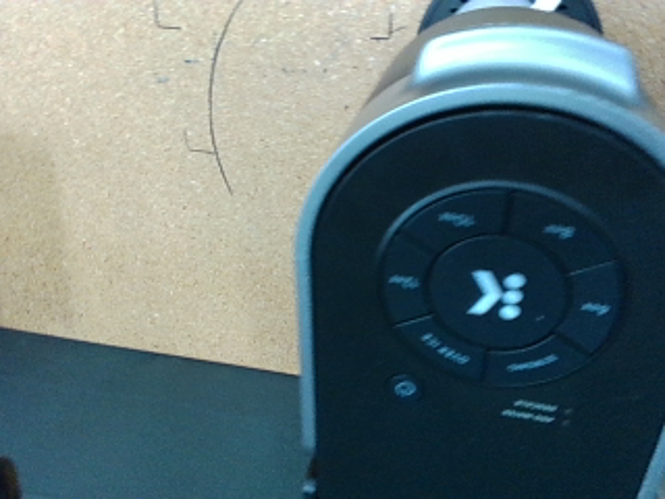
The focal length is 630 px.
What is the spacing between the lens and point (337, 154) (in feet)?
0.565

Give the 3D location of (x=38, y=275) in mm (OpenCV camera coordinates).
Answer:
(-311, 28, 654)

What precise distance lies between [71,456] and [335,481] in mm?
395

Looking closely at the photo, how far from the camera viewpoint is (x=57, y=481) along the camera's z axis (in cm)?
52.5

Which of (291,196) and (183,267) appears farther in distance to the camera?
(183,267)

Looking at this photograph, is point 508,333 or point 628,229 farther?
point 508,333

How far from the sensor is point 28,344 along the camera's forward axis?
2.223 feet

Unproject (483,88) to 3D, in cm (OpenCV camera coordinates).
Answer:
(3.4, -3.9, 15.4)

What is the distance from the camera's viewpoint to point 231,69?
49.5 centimetres

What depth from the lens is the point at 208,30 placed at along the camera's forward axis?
48.4 centimetres

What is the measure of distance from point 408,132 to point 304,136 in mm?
354

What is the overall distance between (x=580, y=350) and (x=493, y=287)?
32 mm

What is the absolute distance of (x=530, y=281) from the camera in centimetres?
17.6

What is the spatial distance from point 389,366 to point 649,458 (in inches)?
3.37

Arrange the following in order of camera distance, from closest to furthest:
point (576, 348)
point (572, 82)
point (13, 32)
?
point (572, 82) < point (576, 348) < point (13, 32)

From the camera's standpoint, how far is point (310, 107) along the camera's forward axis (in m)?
0.495

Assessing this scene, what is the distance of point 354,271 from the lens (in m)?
0.189

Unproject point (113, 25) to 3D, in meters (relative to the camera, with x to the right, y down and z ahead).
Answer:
(-0.180, -0.174, 0.501)

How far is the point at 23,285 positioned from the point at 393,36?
46.5 cm

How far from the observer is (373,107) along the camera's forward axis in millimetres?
180

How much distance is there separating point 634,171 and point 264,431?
481mm

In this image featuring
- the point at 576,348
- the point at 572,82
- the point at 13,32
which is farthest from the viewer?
the point at 13,32

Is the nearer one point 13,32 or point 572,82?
point 572,82
